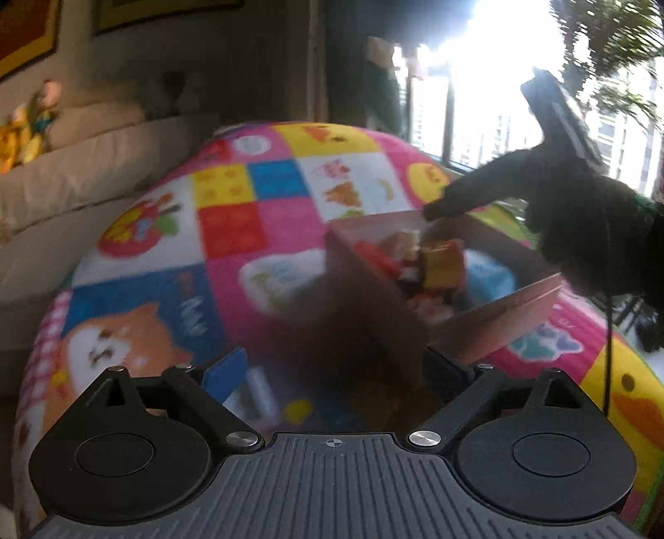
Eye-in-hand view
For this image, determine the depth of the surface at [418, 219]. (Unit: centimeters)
About 39.8 centimeters.
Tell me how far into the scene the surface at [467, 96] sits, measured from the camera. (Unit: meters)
About 2.245 meters.
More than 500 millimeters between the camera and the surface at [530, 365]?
No.
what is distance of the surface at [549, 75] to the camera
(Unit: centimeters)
About 15.3 centimeters.
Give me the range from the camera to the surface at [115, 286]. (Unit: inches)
About 12.9 inches.
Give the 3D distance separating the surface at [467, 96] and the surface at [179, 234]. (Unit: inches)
About 109.1 inches.
